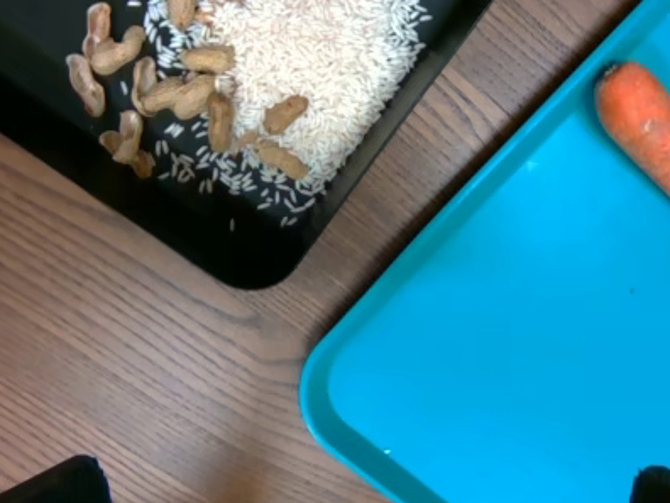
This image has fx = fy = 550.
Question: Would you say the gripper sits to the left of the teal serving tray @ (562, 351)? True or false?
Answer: True

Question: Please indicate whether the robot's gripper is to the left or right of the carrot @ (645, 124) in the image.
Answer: left

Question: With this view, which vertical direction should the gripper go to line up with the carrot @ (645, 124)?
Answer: up

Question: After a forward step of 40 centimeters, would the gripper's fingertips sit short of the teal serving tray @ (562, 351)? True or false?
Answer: False

